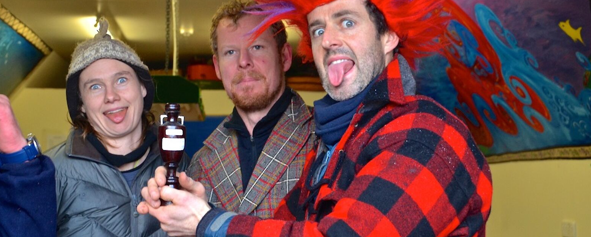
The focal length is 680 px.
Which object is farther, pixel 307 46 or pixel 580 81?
pixel 580 81

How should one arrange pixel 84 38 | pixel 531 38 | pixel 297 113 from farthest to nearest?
pixel 84 38 → pixel 531 38 → pixel 297 113

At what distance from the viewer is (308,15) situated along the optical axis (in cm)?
213

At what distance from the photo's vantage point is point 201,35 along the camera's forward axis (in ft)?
27.5

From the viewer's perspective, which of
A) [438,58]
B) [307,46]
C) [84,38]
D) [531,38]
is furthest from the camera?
[84,38]

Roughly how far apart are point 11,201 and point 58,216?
418mm

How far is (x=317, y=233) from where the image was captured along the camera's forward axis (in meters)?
1.59

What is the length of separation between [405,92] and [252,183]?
40.2 inches

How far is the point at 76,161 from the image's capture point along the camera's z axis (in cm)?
255

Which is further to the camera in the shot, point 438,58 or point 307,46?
point 438,58

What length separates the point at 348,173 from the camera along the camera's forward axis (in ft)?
5.83

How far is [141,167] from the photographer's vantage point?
2.64 metres

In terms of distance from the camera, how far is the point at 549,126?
16.5 feet

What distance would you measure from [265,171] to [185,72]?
23.9 feet

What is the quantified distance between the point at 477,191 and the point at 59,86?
9.65 meters

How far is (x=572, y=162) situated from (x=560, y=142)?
0.18 metres

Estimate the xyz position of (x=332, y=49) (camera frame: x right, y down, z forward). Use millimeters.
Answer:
(108, -202, 2009)

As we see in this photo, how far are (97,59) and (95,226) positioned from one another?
2.17ft

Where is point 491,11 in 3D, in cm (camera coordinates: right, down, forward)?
(129, -71, 455)

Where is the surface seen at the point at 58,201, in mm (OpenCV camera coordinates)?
(-858, 301, 2446)

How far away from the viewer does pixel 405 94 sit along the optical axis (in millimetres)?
1874

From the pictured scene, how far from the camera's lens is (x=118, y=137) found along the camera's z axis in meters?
2.65

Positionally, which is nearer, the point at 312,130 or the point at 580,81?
the point at 312,130
